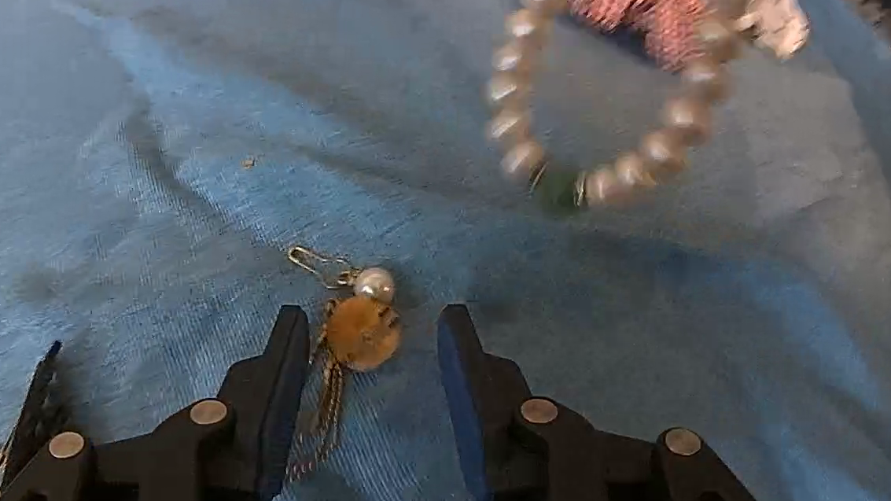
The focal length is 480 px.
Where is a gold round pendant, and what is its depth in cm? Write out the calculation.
Location: (362, 330)
Endpoints: (325, 334), (400, 334)
Span in pixels = 400 - 325 = 75 px
Physical span ≈ 2.0 cm
Distance from the camera = focal length · physical span / span in pixels = 480 · 2.0 / 75 = 12.8 cm
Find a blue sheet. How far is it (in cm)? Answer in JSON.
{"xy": [17, 160], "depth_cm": 16.6}
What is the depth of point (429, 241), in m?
0.15
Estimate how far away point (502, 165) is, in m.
0.17
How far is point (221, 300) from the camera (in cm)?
13.5
